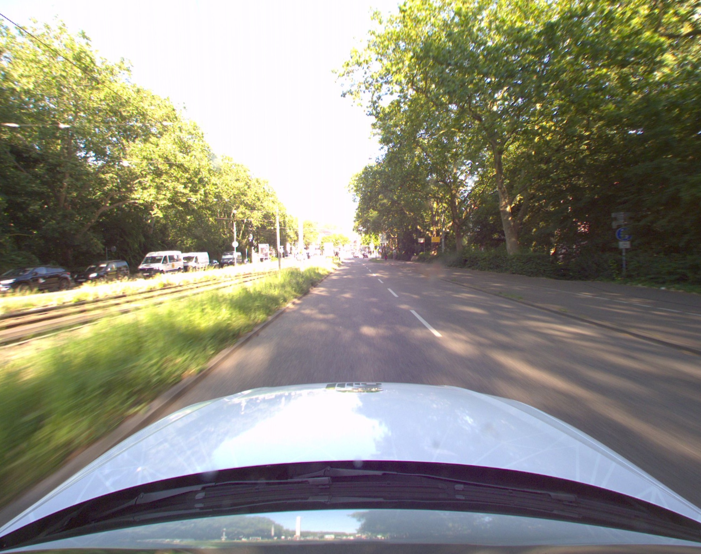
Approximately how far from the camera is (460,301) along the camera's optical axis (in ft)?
36.1

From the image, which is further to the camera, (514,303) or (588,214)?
(588,214)

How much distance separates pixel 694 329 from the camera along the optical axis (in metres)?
6.24

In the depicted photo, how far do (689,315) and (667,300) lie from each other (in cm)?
223

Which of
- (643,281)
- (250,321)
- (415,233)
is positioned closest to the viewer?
(250,321)

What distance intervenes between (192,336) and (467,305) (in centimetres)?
760

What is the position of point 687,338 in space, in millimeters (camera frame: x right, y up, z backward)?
(5516, -981, -5718)

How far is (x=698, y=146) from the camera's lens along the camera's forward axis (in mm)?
11342

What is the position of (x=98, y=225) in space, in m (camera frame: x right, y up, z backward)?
(-25.29, 5.13, -33.75)

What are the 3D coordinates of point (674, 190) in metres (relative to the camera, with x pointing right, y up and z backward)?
(10.21, 2.71, -10.68)

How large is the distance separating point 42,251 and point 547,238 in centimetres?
4003

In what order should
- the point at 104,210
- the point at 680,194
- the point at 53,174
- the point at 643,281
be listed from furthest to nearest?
the point at 104,210 > the point at 53,174 > the point at 643,281 > the point at 680,194

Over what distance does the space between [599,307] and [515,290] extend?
407 centimetres

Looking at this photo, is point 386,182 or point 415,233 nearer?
point 386,182

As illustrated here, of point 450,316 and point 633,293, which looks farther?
point 633,293

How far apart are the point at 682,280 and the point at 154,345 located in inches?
638

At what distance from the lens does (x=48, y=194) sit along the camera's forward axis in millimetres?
26139

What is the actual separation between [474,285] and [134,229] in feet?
120

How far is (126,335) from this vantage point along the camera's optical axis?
13.4 ft

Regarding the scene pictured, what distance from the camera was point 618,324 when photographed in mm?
7053

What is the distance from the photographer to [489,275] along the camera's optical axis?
20.5 meters

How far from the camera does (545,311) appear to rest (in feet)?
29.8

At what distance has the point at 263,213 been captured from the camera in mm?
68292
